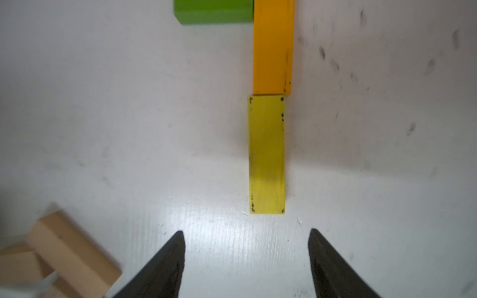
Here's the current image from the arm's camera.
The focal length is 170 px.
Estimate how far from the lens the plain beige block seen at column 55, row 239 is. (Unit: centimeters)
Answer:
15 centimetres
Actual length of the yellow block seen at column 265, row 107, please. (Unit: centimeters)
Answer:
8 centimetres
how wide is the yellow block seen at column 265, row 107, more than 4 centimetres? Reply YES or NO.
Answer:
NO
Where along the depth axis is the yellow block seen at column 265, row 107, counting from the camera? (Unit: centimeters)
Answer:
12 centimetres
